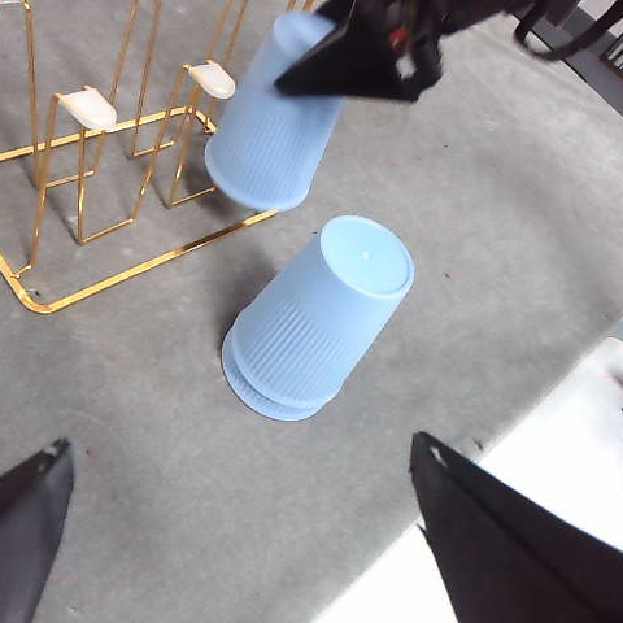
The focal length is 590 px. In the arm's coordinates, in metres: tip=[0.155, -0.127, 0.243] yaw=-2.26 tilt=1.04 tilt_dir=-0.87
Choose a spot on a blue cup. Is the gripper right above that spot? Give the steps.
Blue cup: pixel (292, 347)
Going straight down, the gripper lands: below the image
Error right in the image ≈ 0.074 m
Error up in the image ≈ 0.140 m
Image right, in the arm's axes = (cos(yaw), sin(yaw)) = (cos(-2.26), sin(-2.26)) = (-0.636, -0.772)
Image up, in the arm's axes = (-sin(yaw), cos(yaw)) = (0.772, -0.636)
Move = error right × image right + error up × image up = 0.074 × (-0.636, -0.772) + 0.140 × (0.772, -0.636) = (0.061, -0.146) m
New position = tip + move = (0.155, -0.127) + (0.061, -0.146) = (0.216, -0.273) m
Length of the move = √(0.061² + (-0.146)²) = 0.158 m
Lined up (within 0.02 m)? 0.158 ≥ 0.02, so no
